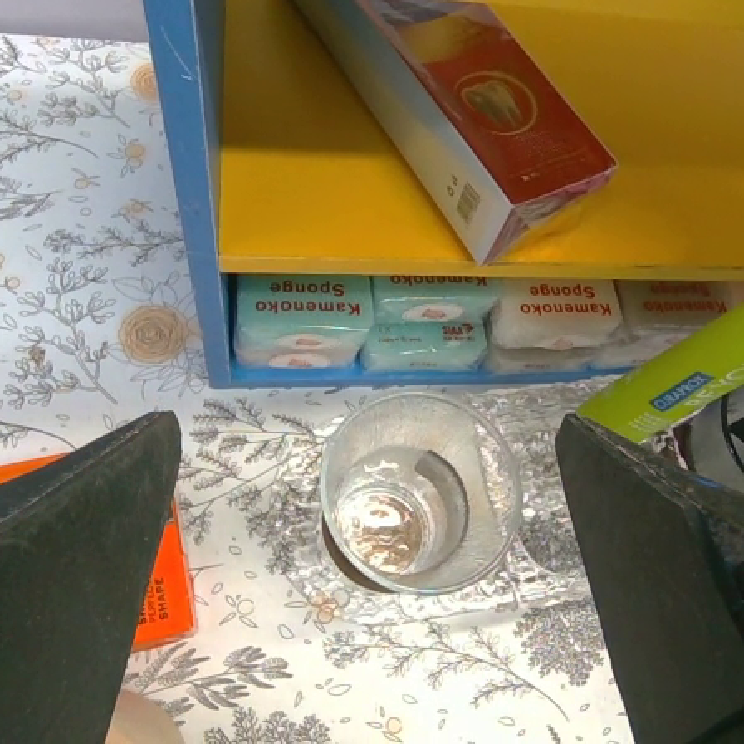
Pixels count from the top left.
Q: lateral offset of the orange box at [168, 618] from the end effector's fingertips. Roughly 96 mm to the left for the orange box at [168, 618].
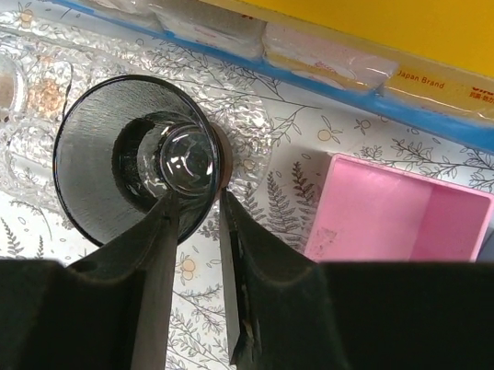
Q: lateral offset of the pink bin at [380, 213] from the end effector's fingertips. Roughly 120 mm to the right for the pink bin at [380, 213].
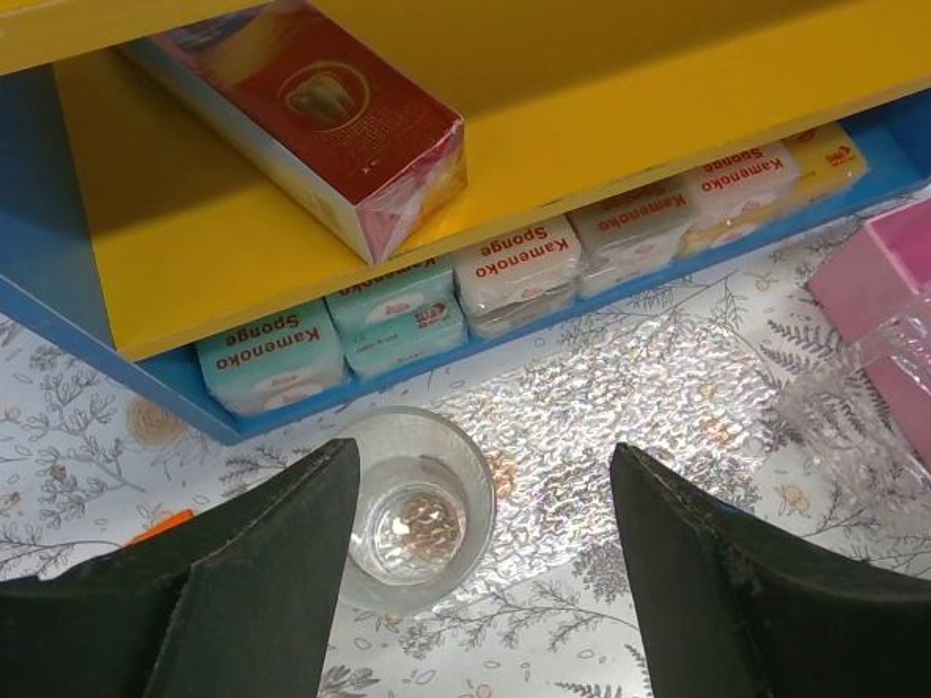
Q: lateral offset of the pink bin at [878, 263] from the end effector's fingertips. Roughly 221 mm to the right for the pink bin at [878, 263].
